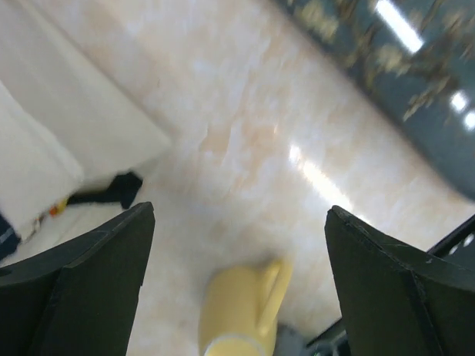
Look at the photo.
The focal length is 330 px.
From the jaws, how far left or right is the yellow mug?
Answer: right by 0.9 centimeters
How far must the end effector move forward until its tips are level with the yellow mug?
(A) 6.7 centimeters (B) 3.6 centimeters (C) 12.3 centimeters
Answer: B
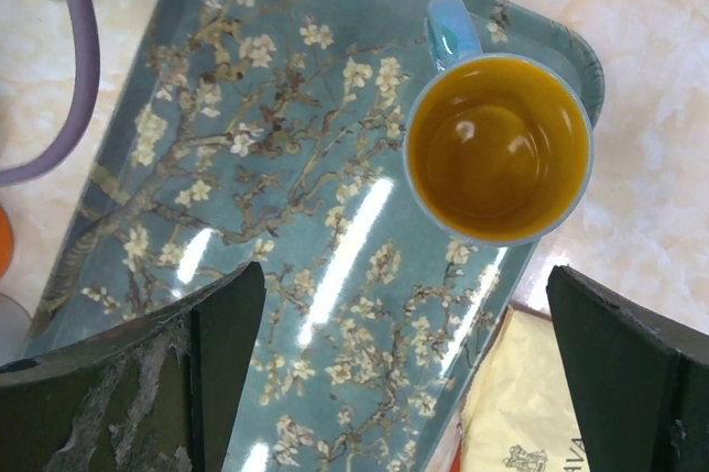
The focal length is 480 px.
From the jaws, how far left or right is the light blue mug?
(A) left by 5.7 centimeters (B) right by 5.7 centimeters
Answer: B
How far must the end effector move forward until its tips are level with the floral tray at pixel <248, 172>?
(A) 24.9 centimeters (B) 10.4 centimeters (C) 38.5 centimeters (D) 16.1 centimeters
Answer: D
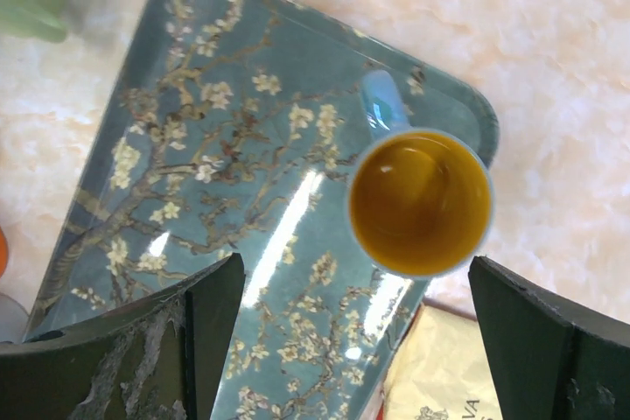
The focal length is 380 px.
From the jaws, how far left or right is the floral tray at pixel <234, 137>?
(A) left by 11.0 centimeters (B) right by 11.0 centimeters
Answer: A
How far must the end effector move forward until its tips are level with the floral tray?
(A) 51.2 centimeters (B) 25.3 centimeters (C) 17.8 centimeters (D) 36.0 centimeters
Answer: C
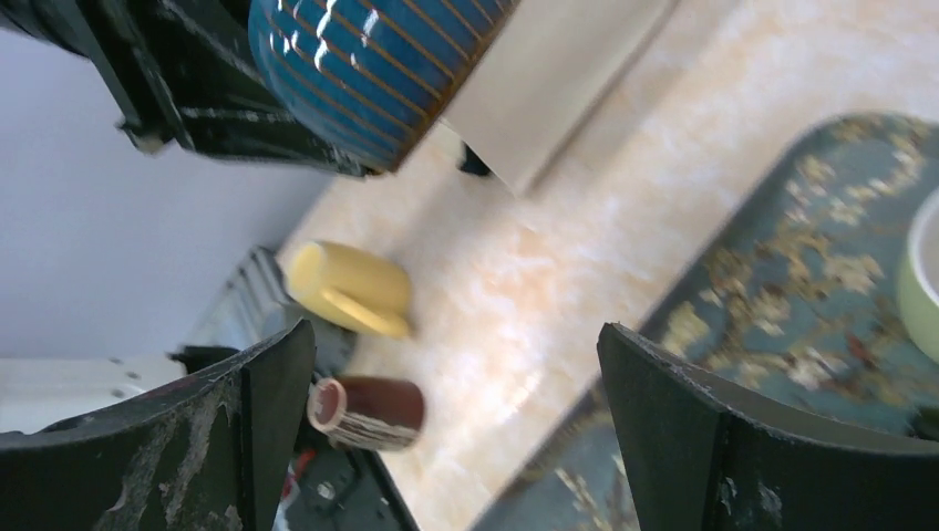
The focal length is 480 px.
From the jaws, how far left or right is the tray at pixel <777, 312>?
(A) left by 19.8 centimeters (B) right by 19.8 centimeters
Answer: B
How far must the end effector move forward until its tips are level with the tray at pixel <777, 312>?
(A) 9.1 centimeters (B) 5.8 centimeters (C) 3.7 centimeters
Answer: A
